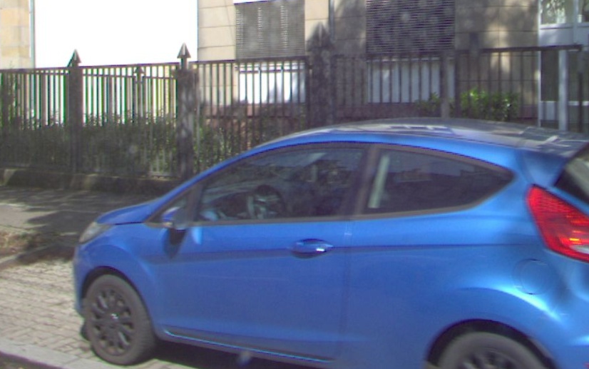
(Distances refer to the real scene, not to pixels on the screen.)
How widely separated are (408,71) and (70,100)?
6980mm

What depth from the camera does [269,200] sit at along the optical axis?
184 inches

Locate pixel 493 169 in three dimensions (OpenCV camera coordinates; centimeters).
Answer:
(97, -7, 333)

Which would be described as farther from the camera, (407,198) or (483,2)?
(483,2)

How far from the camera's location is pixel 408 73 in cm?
1507

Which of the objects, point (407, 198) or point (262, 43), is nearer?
point (407, 198)

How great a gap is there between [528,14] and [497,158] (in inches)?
453

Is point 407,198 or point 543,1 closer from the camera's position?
point 407,198

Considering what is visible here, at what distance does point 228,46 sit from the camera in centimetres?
1772

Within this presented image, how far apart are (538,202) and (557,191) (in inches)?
3.8

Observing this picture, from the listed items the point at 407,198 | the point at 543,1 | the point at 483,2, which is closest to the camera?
the point at 407,198

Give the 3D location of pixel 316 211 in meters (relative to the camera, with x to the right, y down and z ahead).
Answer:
(0.17, 0.18, 5.11)

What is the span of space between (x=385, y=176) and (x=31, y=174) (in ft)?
34.1

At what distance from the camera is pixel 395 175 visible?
12.3 ft

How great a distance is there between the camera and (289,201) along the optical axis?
4910 mm

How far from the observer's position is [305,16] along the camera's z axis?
642 inches

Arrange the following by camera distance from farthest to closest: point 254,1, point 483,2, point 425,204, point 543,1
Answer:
point 254,1 → point 543,1 → point 483,2 → point 425,204

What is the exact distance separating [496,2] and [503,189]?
444 inches

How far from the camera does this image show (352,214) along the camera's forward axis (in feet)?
17.2

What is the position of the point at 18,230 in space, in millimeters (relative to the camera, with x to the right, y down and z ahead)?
(-3147, 488, 8452)

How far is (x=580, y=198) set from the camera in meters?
3.06

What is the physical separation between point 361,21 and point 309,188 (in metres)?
10.9

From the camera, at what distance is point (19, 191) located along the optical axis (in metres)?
12.1
